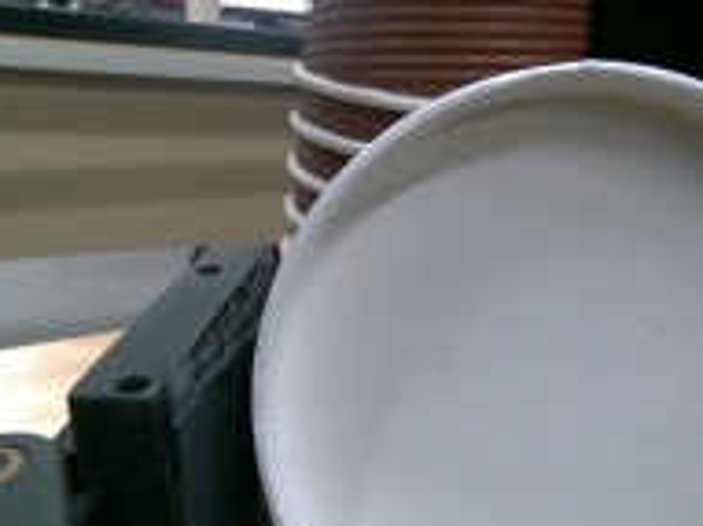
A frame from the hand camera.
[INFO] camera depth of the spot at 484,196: 0.087 metres
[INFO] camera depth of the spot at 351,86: 0.216 metres
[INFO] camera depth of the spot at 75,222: 1.612 metres
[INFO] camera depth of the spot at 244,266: 0.100 metres
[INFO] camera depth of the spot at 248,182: 1.796 metres
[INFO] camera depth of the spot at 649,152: 0.084 metres
